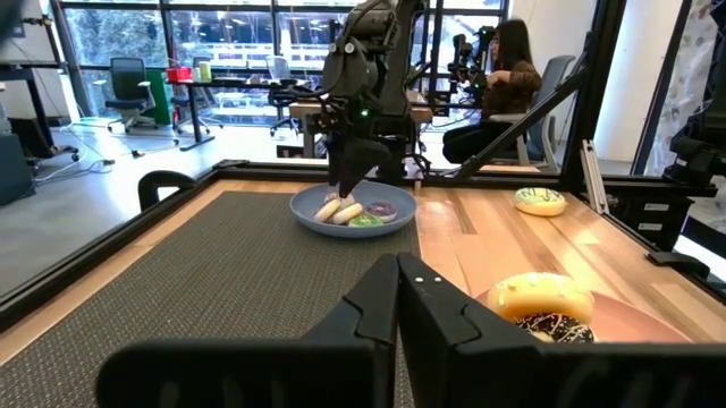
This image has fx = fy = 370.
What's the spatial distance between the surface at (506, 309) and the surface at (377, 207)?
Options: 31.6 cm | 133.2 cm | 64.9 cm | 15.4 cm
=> 31.6 cm
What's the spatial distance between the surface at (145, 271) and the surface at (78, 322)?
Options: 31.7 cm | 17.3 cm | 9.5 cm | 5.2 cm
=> 9.5 cm
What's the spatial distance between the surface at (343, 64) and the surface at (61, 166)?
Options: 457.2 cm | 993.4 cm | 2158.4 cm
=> 457.2 cm
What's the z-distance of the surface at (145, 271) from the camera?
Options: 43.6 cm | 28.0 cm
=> 43.6 cm
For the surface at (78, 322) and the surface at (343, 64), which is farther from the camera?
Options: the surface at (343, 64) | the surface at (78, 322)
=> the surface at (343, 64)
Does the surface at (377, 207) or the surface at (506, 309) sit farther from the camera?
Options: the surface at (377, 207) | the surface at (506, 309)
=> the surface at (377, 207)
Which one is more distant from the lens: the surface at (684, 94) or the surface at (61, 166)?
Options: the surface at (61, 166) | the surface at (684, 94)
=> the surface at (61, 166)
